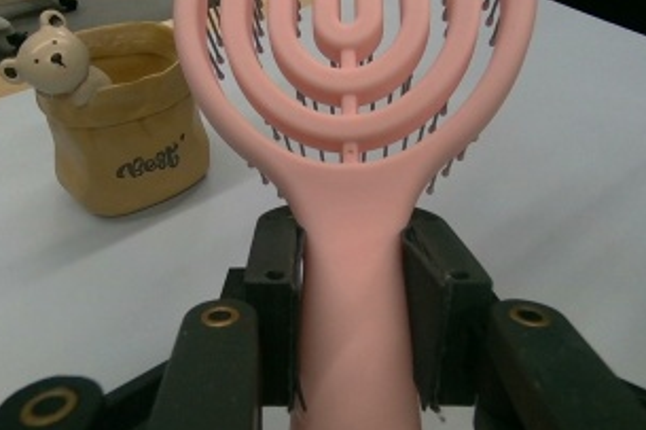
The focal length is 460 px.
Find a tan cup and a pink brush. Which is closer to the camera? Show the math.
Tan cup: at (132, 138), depth ~ 22.3 cm
Pink brush: at (375, 126), depth ~ 8.3 cm
Depths: 8.3 < 22.3
Answer: pink brush
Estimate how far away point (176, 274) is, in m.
0.230
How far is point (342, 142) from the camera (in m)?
0.085
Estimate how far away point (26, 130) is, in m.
0.314
